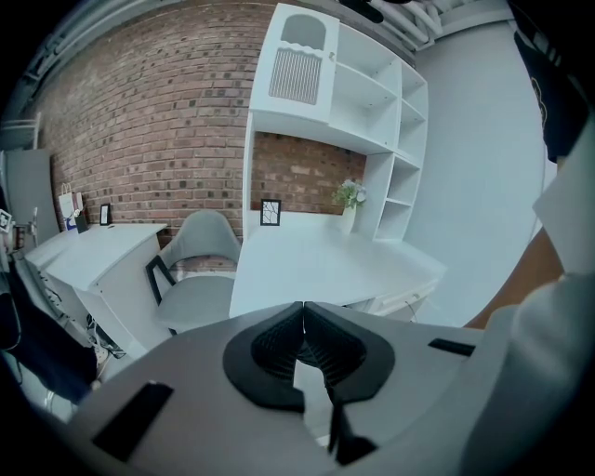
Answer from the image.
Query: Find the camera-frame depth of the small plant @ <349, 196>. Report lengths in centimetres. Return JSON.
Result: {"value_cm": 68.2}
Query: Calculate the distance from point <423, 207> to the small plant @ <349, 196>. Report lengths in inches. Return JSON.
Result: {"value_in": 20.9}
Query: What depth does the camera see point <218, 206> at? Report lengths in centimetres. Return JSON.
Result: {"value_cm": 74.7}
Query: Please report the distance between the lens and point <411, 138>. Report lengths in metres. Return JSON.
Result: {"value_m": 0.680}
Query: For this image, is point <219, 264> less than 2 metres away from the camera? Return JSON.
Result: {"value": true}
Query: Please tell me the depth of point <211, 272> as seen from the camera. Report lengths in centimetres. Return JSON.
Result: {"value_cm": 88.5}
